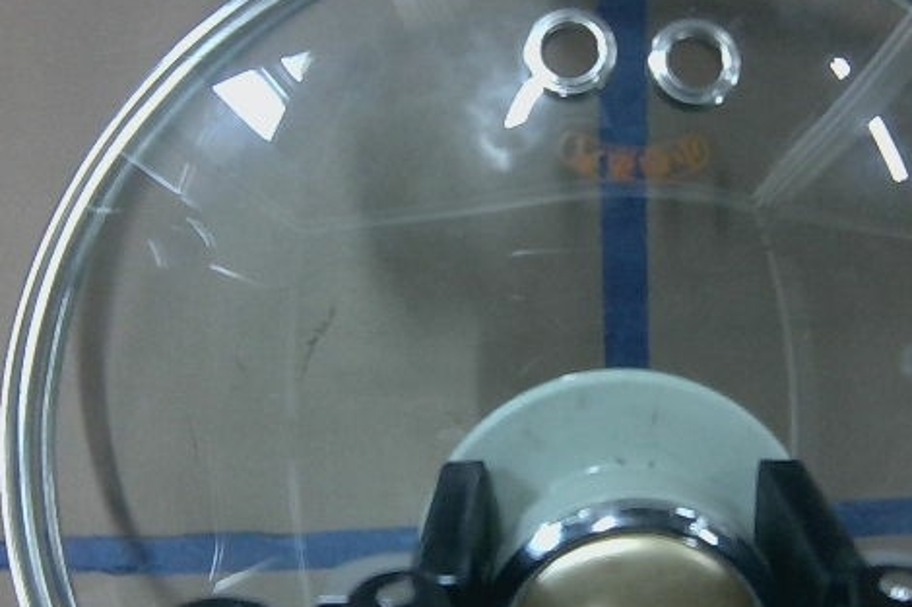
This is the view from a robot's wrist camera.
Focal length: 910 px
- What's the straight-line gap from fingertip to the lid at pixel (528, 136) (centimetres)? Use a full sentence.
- The separation between the fingertips and the lid at pixel (528, 136) measures 9.5 cm.
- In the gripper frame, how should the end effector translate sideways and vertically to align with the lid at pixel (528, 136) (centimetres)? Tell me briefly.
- You'd move 2.0 cm to the left and 6.4 cm up.
